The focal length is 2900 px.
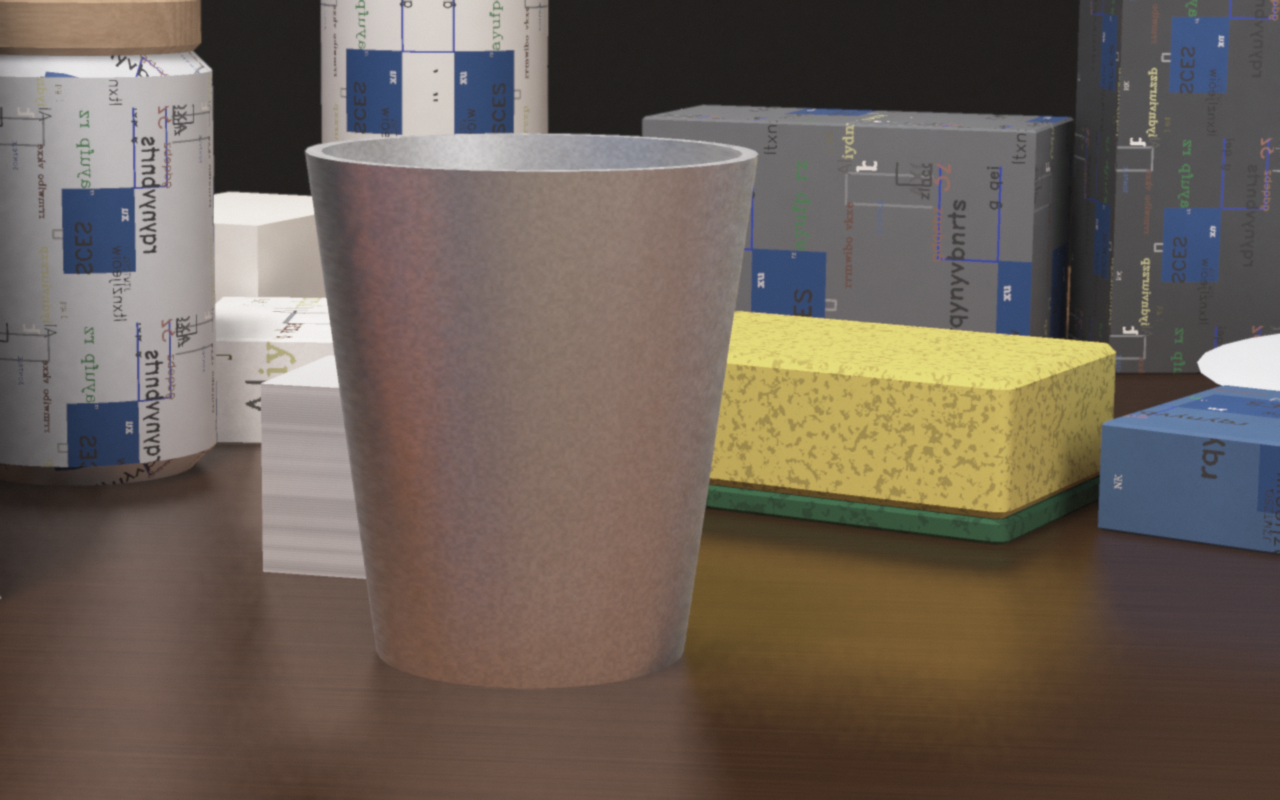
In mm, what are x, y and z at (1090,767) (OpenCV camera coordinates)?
(78, 63, 498)

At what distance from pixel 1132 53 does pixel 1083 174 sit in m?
0.06

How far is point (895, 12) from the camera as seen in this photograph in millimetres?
5010

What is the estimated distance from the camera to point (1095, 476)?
724 mm

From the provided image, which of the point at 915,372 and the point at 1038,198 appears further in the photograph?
the point at 1038,198

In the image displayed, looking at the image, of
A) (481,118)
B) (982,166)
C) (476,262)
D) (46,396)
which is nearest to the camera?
(476,262)

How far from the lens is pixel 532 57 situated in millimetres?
1111

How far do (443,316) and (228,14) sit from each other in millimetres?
3990

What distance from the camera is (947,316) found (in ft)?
3.02

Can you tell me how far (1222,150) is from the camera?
2.992 feet

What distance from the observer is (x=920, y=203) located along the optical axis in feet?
3.01

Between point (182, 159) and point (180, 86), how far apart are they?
18 mm

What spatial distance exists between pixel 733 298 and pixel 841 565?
114 millimetres

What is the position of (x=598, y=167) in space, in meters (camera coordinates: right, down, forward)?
(-0.009, -0.048, 0.596)

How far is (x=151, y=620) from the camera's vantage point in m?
0.59

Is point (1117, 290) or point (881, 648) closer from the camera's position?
point (881, 648)

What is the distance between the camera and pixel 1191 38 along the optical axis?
90.5cm
